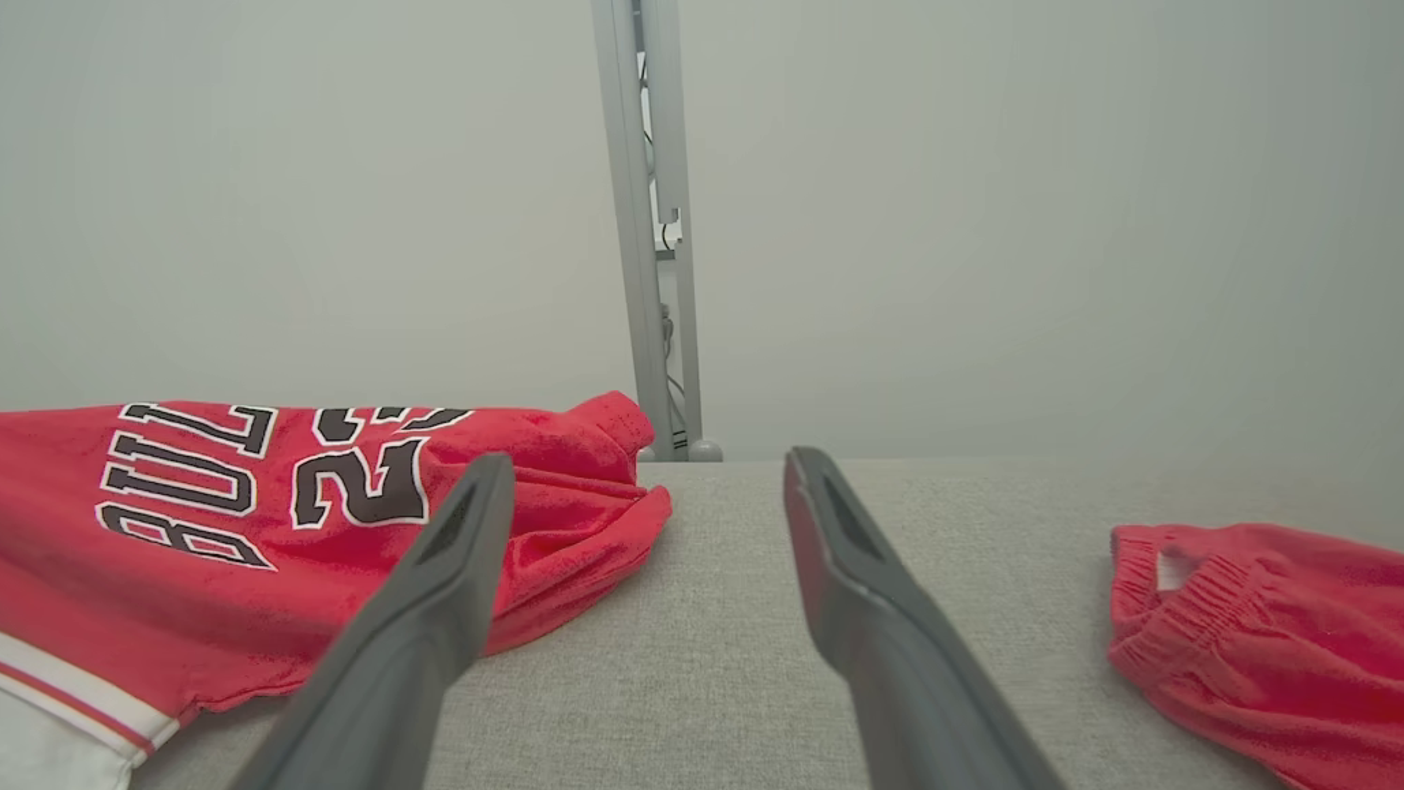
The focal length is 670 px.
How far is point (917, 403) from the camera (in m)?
0.71
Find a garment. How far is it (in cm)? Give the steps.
Pixel: (178, 521)
Edge pixels: (212, 403), (231, 706)
Size in the image = √((231 - 212)² + (706 - 403)²) = 304 px
Physical size ≈ 13.6 cm
Distance = focal length × physical size / size in the image = 670 × 13.6 / 304 = 30.0 cm
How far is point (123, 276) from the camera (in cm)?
76.8
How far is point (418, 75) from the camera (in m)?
0.64
